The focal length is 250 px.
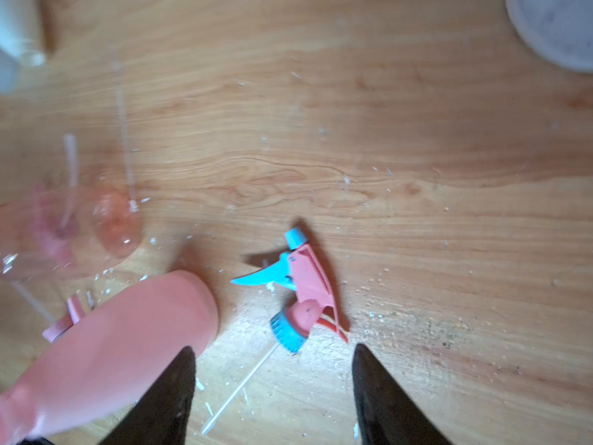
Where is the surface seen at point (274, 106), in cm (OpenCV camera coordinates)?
(-2.0, -9.5, 21.5)

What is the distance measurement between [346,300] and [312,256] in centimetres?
4.6

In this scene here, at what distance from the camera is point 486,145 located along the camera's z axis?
178 mm

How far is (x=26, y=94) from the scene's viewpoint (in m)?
0.31

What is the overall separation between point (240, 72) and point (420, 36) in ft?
0.47

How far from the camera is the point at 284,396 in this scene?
0.24 meters

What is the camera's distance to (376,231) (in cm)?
20.2

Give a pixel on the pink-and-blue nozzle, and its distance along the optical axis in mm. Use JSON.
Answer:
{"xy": [305, 284], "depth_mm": 204}

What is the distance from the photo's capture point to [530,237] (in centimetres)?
17.7

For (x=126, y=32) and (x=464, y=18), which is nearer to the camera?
(x=464, y=18)

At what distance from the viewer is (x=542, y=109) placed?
16.9 cm

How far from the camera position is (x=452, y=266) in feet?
0.62

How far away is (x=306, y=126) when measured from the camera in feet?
0.69

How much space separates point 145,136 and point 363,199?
23.7cm

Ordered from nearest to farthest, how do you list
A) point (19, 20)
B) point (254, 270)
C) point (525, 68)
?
point (525, 68), point (254, 270), point (19, 20)

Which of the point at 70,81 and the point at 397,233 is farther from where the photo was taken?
the point at 70,81

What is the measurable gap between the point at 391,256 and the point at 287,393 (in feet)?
0.51

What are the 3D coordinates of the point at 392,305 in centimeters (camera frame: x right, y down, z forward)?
(7.3, 6.0, 20.4)
